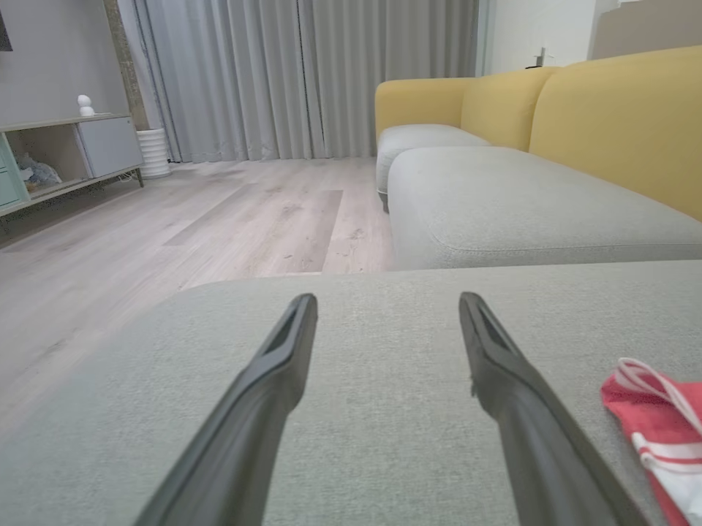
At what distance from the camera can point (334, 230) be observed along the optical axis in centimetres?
167.4

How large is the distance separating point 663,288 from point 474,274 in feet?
0.62

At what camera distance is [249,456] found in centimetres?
6.1

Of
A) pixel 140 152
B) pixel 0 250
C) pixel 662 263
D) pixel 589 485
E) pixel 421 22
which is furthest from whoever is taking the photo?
pixel 421 22

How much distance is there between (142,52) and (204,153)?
94.6 cm

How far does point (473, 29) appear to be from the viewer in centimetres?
317.7

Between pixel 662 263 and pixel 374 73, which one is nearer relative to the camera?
pixel 662 263

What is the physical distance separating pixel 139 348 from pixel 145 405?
9.2cm

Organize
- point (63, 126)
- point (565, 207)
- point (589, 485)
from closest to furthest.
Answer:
point (589, 485) < point (565, 207) < point (63, 126)

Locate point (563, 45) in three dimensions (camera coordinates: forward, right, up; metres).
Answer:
(1.742, 1.087, 1.124)

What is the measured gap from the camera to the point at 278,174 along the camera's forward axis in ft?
9.67

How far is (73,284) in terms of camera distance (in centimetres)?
132.3

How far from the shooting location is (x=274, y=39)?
3261 mm

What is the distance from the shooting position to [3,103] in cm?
201.1

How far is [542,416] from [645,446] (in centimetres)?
17.5

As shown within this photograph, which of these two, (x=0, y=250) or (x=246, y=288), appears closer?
(x=246, y=288)

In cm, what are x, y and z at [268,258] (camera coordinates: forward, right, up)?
(141.4, -31.3, 1.5)

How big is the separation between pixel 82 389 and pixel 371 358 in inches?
9.18

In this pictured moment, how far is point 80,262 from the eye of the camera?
150.2cm

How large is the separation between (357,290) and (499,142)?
1.72m

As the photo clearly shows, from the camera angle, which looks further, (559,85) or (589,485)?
(559,85)

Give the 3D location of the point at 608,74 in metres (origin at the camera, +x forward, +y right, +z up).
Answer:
(0.981, 0.755, 0.559)

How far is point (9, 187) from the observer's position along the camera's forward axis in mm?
1721
